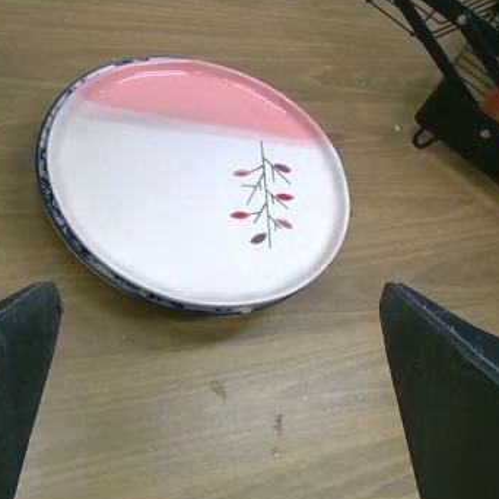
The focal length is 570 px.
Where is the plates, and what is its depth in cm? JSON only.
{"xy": [197, 177], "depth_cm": 38.9}
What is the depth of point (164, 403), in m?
0.347
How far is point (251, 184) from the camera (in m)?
0.400
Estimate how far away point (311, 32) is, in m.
0.579
